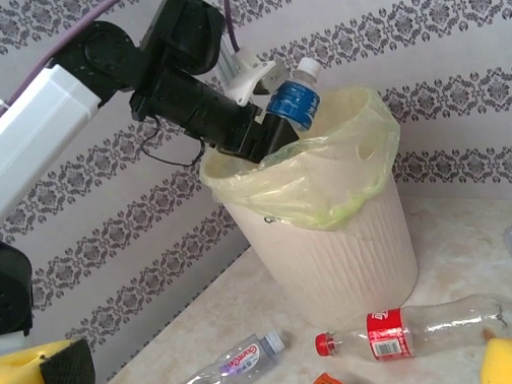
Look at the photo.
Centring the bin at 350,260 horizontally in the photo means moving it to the left.
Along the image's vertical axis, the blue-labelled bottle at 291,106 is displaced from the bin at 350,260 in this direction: up.
